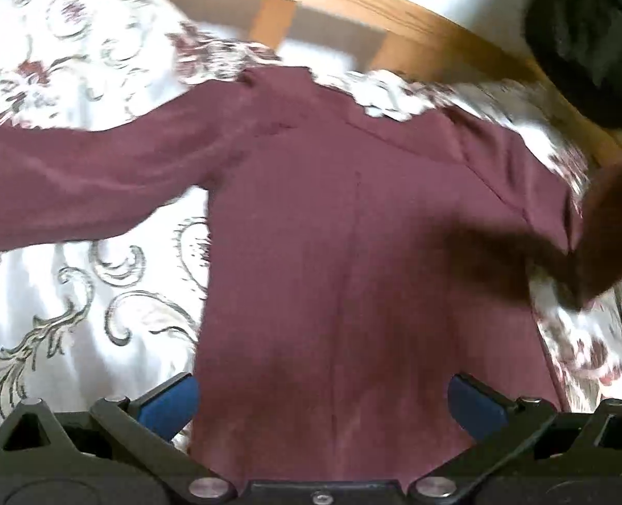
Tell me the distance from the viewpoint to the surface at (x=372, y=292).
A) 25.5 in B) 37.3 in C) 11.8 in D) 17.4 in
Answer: C
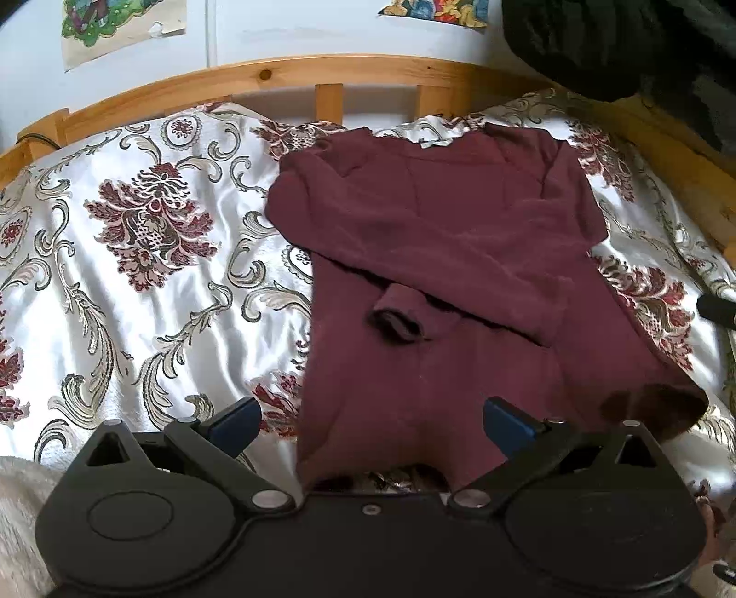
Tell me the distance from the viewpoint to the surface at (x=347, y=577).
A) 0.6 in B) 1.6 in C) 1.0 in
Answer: B
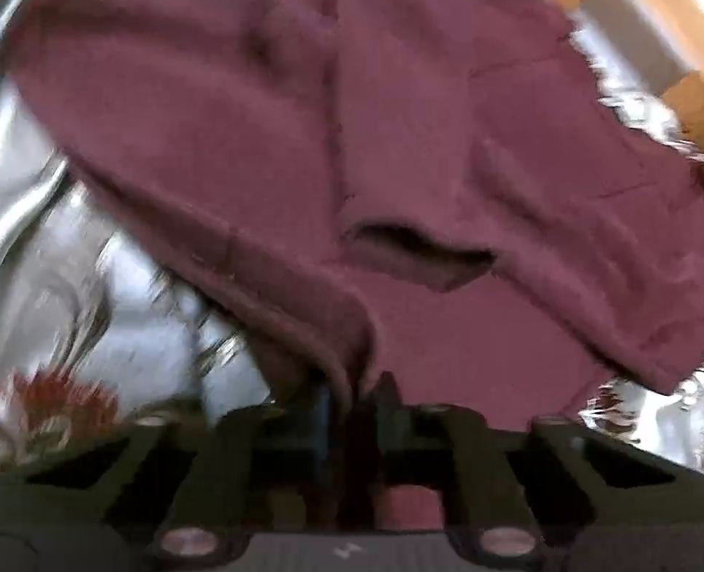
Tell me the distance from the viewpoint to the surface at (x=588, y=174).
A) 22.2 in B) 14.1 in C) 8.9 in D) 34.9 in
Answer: B
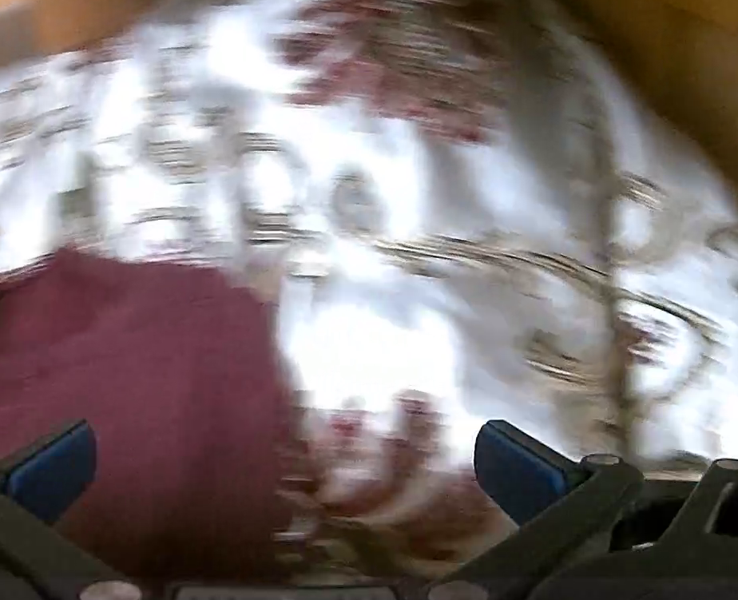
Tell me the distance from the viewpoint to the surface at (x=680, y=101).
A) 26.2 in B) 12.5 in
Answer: B
